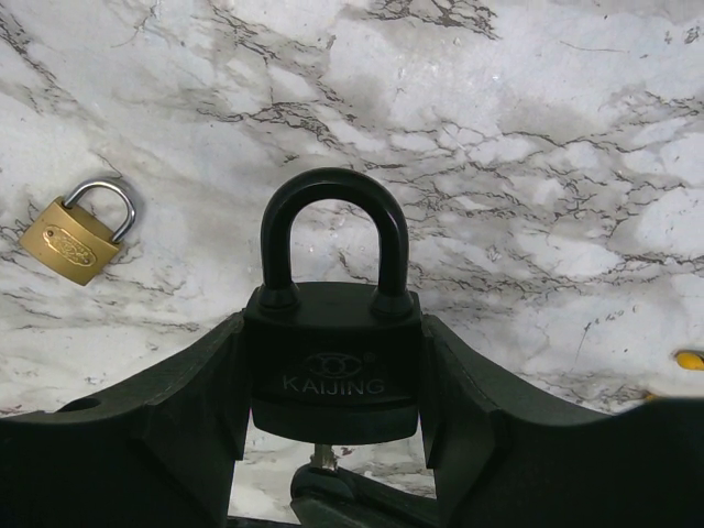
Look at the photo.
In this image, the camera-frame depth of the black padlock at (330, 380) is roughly 5 in.
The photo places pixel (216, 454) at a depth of 4 in.
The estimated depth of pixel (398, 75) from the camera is 8 in.
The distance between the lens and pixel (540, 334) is 12 in.
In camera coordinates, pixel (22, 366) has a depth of 10 in.
